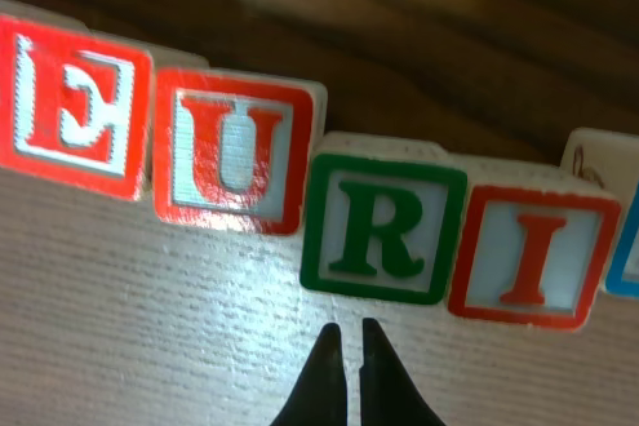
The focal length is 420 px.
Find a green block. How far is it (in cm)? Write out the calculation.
Position in the image: (385, 205)
Edge pixels: (306, 219), (457, 238)
Size in pixels = √((457 − 306)² + (238 − 219)²) = 152 px
Actual size ≈ 3.0 cm
Distance from the camera = focal length × actual size / size in pixels = 420 × 3.0 / 152 = 8.3 cm
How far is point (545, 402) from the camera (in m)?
0.127
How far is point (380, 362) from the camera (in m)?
0.073
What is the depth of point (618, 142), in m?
0.090
